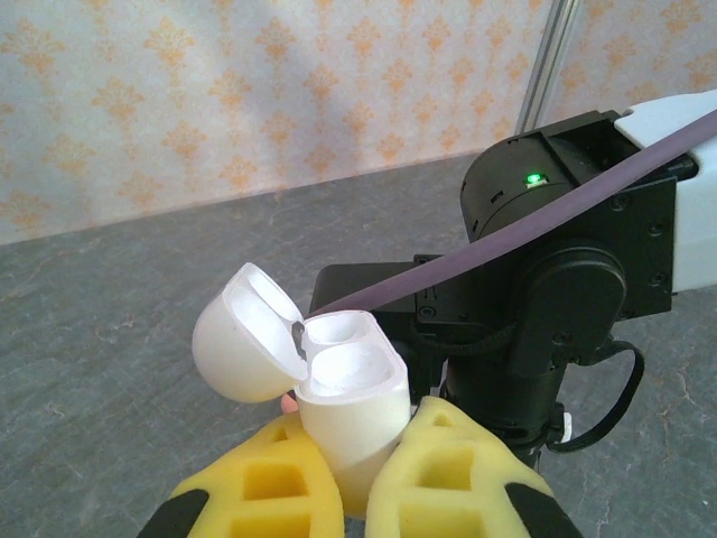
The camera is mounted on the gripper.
Q1. Depth to the spot at pixel (x=506, y=408), please.
A. 3.4in
B. 8.3in
C. 12.8in
D. 5.3in
A1. B

Q2. Compute the depth of the white charging case at (x=347, y=398) in camera coordinates.
A. 1.9in
B. 1.2in
C. 0.8in
D. 2.9in
A2. D

Q3. How far back from the lens is the spot at pixel (x=249, y=365)?
A. 1.8in
B. 2.8in
A3. B

